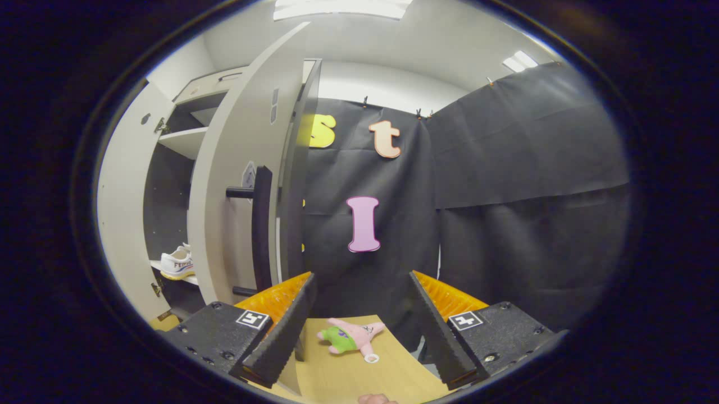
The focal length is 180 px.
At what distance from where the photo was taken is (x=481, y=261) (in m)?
0.702

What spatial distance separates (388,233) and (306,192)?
0.502 meters

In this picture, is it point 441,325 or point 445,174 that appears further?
point 445,174

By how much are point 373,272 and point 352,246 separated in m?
0.217

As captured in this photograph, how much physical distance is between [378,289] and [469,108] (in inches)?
48.49

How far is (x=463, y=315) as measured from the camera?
0.065 metres

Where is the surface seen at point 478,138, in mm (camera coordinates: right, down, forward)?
(567, -369, 666)

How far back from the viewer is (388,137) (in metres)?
0.996

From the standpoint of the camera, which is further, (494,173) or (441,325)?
(494,173)

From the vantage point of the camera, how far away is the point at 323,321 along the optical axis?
2.167 ft

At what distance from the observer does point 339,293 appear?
879 mm

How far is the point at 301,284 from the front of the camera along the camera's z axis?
12.5cm

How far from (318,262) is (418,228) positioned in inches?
23.09

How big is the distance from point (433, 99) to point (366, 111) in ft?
2.083

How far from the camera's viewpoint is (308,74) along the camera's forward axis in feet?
1.176

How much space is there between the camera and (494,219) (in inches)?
25.20

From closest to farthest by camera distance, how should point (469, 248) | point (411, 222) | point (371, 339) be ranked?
point (371, 339), point (469, 248), point (411, 222)

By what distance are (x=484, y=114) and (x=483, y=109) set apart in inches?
1.38

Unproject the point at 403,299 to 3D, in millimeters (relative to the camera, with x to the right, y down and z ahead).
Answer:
(265, 655, 945)

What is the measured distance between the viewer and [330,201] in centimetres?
92.2

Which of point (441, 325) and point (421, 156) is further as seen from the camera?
point (421, 156)

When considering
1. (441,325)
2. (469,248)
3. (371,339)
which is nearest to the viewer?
(441,325)

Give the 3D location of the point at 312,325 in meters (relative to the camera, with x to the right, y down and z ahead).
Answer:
(-0.220, 0.621, 0.632)
